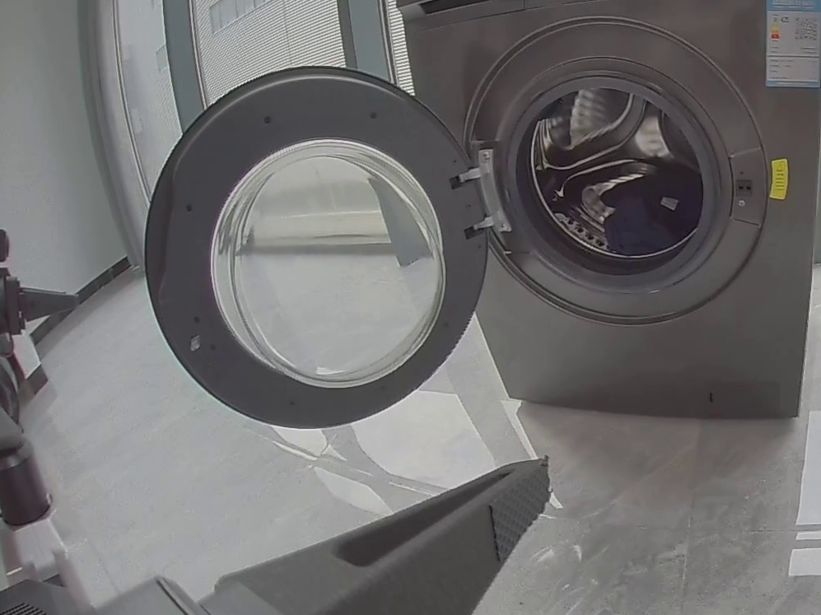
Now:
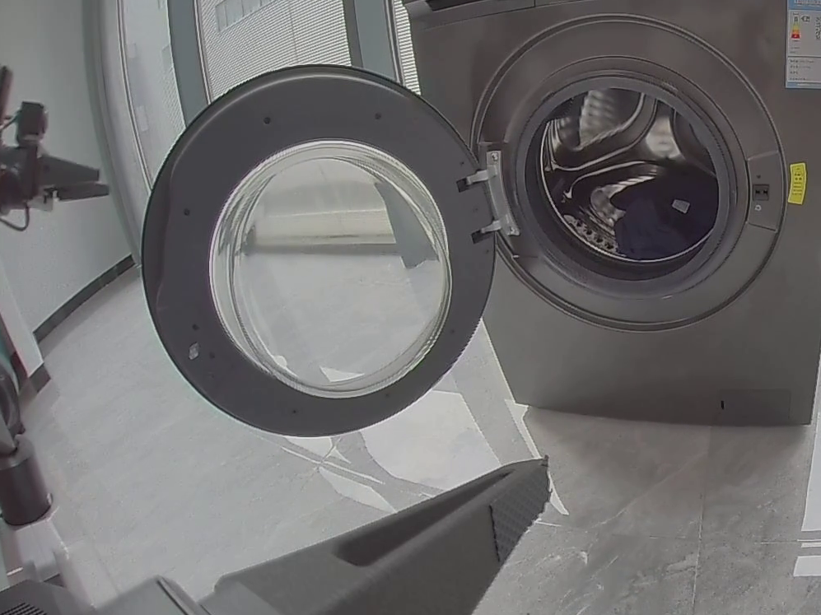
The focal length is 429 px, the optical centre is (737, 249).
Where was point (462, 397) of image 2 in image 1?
[458, 397]
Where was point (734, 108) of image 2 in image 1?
[718, 106]
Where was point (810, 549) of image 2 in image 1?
[803, 542]
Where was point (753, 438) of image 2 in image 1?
[741, 430]
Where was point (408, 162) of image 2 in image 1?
[402, 160]
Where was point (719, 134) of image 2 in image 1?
[703, 132]
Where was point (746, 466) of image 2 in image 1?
[734, 458]
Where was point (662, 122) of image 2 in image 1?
[651, 121]
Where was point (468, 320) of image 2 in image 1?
[462, 314]
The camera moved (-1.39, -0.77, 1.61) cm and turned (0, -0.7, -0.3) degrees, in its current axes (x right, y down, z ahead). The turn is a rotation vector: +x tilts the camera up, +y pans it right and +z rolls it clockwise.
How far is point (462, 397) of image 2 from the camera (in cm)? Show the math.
In image 1: (458, 397)
Lens distortion: too large to triangulate
Depth ~ 80.6 cm
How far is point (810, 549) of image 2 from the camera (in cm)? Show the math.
In image 1: (803, 542)
Lens distortion: too large to triangulate
Depth ~ 55.1 cm
